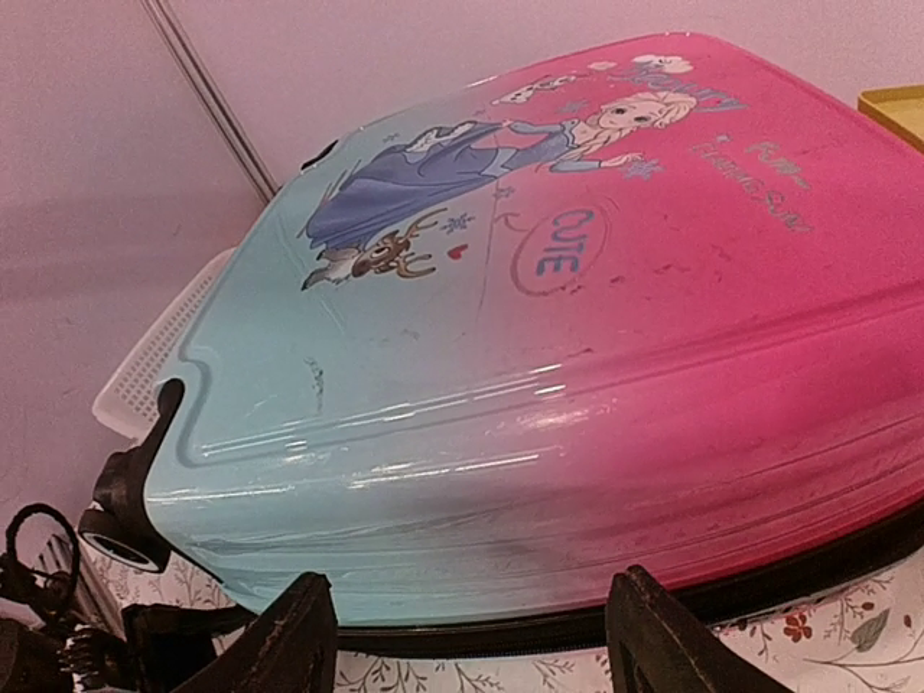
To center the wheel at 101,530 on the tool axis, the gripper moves 0.181m left and 0.075m down.
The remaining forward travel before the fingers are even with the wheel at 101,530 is 0.068m.
